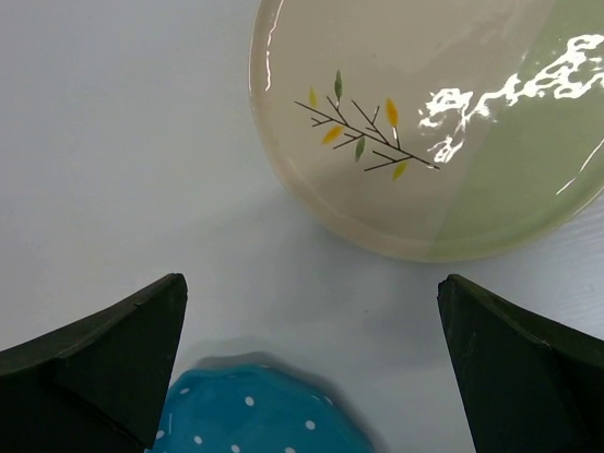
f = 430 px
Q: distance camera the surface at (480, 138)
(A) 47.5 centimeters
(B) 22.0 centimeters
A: B
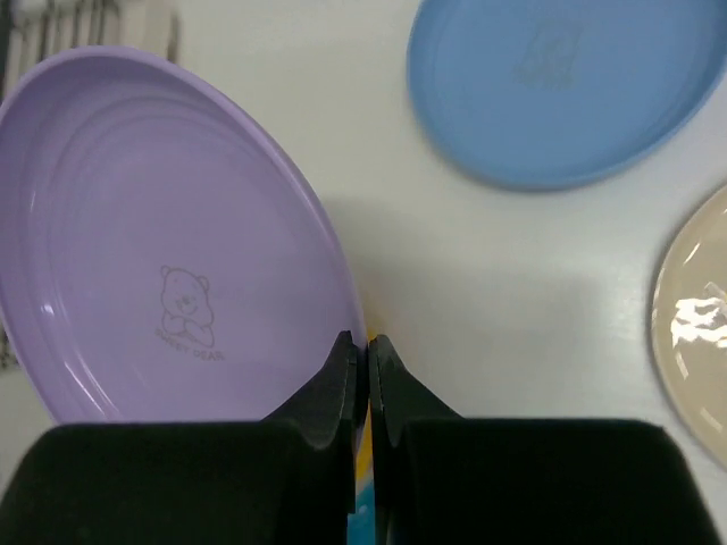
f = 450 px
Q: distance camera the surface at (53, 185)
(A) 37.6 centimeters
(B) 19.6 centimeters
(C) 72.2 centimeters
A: B
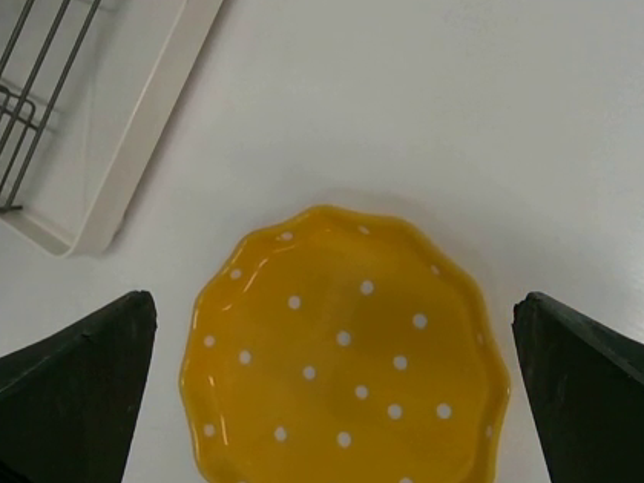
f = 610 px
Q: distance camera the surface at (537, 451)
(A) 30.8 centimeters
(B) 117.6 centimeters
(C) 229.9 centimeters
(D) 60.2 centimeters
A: A
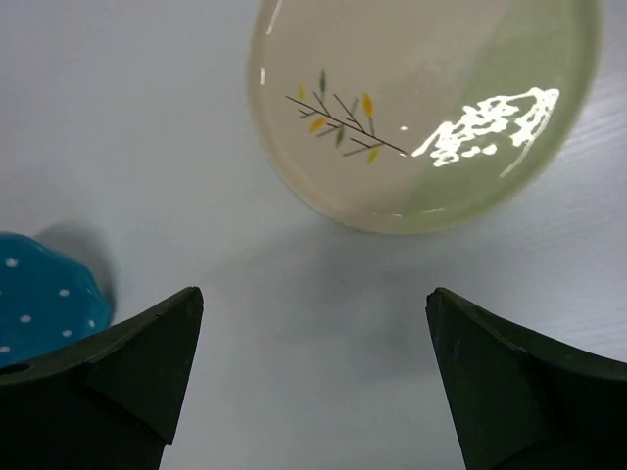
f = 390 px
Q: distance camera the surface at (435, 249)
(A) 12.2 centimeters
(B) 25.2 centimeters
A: B
